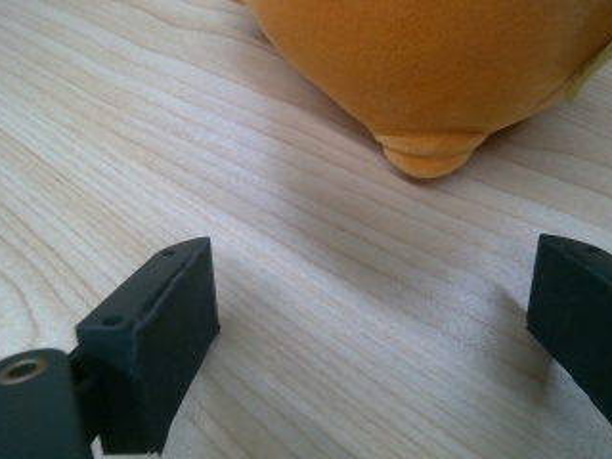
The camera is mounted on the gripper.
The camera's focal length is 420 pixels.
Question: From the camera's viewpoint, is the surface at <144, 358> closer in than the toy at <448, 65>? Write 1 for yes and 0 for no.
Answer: 1

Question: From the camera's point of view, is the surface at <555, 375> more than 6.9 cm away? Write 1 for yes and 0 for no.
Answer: 1

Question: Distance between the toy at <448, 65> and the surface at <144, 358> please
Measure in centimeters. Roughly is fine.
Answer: roughly 8 cm

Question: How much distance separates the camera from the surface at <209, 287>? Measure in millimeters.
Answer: It's roughly 89 mm from the lens.

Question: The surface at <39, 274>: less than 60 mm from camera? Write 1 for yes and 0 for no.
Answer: 0

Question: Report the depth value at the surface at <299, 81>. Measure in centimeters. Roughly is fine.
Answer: Maybe 15 cm.

